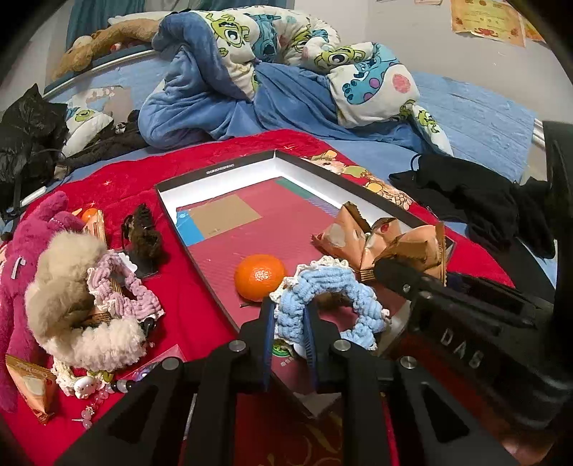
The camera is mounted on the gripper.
(1) Which is closest to the camera between point <273, 287> and point <193, 369>?
Solution: point <193, 369>
(2) What's the distance between point <273, 287> and point <442, 275> (metres)? Just the number.
Solution: 0.112
(3) Find the distance between point <310, 412> and the camera. (Unit: metres) Just the number.
Solution: 0.081
(4) Depth-wise, point <181, 266> or point <292, 318>: which comes first?
Solution: point <292, 318>
(5) What's the distance to point <369, 319> from the camera position (metres)? Just the number.
Solution: 0.113
(6) Could you estimate how far point <442, 275> is from the camera (metres)? Just the number.
Solution: 0.108
(7) What is the true 3D distance from point <369, 319> to point <310, 412> (metres)? Just the number.
Solution: 0.060
